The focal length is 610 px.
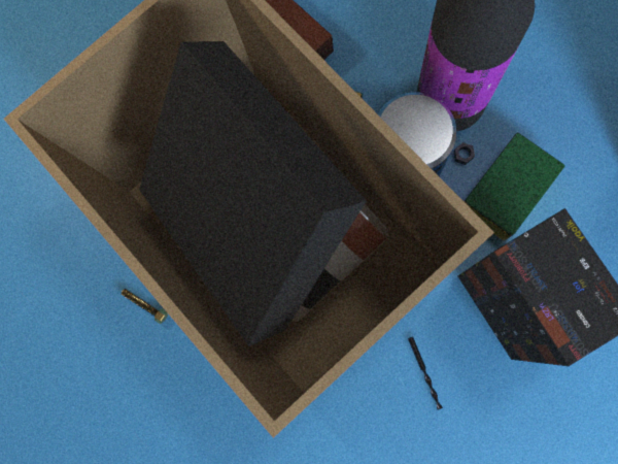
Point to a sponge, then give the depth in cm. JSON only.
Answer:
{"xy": [513, 186], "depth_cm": 59.4}

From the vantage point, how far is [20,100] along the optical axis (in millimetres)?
697

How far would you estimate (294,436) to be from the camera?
60.6 centimetres

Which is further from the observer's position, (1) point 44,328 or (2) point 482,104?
(1) point 44,328

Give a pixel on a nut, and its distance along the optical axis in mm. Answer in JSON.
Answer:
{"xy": [466, 147], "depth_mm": 637}

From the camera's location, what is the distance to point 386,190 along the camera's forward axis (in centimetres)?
54.5

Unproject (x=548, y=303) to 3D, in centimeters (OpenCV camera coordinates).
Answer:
(17.6, 5.3, 44.0)

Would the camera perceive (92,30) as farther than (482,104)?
Yes

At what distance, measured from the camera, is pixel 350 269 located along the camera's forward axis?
49.0cm

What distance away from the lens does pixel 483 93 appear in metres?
0.554

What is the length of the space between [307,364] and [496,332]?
0.191 meters

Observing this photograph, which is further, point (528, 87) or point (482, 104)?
point (528, 87)

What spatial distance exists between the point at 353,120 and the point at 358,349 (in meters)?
0.173

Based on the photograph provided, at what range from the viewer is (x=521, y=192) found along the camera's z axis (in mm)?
592

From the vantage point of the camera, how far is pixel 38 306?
65.2 cm

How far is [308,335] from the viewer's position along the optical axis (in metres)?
0.619

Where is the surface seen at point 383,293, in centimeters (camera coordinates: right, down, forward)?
(7.7, 6.3, 62.0)

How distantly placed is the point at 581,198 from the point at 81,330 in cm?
54.0

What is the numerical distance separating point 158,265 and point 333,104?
18.5cm

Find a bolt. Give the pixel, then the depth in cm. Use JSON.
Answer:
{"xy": [145, 306], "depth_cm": 63.2}
